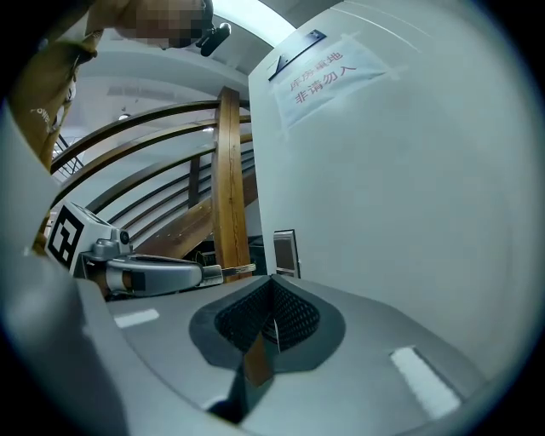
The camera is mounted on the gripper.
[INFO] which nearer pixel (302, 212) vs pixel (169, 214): pixel (302, 212)
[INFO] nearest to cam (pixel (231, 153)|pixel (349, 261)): pixel (349, 261)
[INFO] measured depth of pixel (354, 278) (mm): 209
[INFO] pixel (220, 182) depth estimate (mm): 660
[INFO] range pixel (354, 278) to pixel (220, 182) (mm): 700
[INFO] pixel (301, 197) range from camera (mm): 301
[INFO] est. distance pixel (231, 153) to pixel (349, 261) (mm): 802
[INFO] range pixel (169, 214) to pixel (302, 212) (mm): 2024
